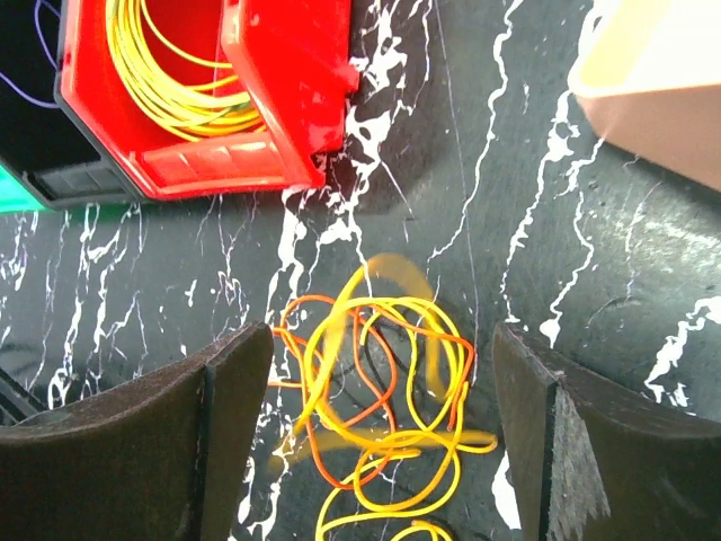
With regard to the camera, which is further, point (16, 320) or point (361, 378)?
point (16, 320)

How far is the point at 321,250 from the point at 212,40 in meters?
0.15

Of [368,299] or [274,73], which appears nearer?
[274,73]

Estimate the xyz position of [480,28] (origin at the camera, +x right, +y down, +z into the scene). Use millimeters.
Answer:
(52, -104, 206)

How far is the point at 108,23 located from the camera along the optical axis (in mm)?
244

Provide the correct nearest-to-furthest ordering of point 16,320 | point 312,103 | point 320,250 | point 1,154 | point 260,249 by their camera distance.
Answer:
1. point 312,103
2. point 320,250
3. point 260,249
4. point 1,154
5. point 16,320

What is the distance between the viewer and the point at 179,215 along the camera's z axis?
1.045ft

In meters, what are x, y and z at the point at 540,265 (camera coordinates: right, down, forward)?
(0.069, -0.002, 0.183)

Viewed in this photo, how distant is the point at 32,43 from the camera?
0.33 metres

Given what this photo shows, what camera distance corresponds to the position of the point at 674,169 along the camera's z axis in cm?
15.6

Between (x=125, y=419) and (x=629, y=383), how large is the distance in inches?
6.07

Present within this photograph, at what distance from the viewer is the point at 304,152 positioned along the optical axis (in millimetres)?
208

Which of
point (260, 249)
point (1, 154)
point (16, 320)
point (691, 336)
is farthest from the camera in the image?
point (16, 320)

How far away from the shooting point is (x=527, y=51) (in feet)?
0.63

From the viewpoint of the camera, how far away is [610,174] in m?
0.17

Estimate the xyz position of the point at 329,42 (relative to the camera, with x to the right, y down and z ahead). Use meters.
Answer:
(-0.013, -0.102, 0.220)

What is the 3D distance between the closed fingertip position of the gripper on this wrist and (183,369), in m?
0.06

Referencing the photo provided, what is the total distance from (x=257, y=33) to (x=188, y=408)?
14.3cm

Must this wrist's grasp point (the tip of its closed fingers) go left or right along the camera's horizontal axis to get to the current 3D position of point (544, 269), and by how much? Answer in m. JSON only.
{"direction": "right", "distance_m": 0.065}

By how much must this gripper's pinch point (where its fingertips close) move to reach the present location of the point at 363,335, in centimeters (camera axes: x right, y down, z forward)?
(-0.4, 1.1, 7.8)

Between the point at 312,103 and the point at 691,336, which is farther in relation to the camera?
the point at 312,103

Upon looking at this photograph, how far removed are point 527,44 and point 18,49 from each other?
315mm

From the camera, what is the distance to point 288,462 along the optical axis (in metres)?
0.25

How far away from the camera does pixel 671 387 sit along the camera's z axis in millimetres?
153

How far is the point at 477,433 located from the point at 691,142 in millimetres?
127

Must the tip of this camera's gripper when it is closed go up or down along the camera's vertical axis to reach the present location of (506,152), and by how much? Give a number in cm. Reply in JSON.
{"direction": "up", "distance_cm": 6.7}

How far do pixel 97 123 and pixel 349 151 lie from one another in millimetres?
123
